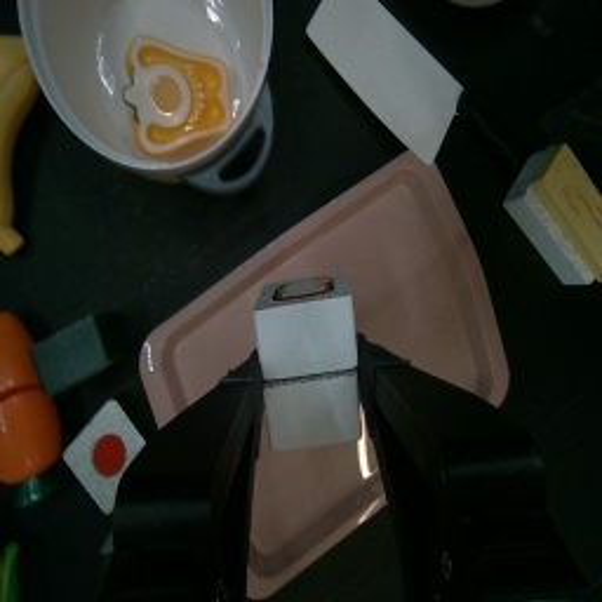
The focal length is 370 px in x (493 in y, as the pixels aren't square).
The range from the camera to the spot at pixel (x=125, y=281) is 212 millimetres.
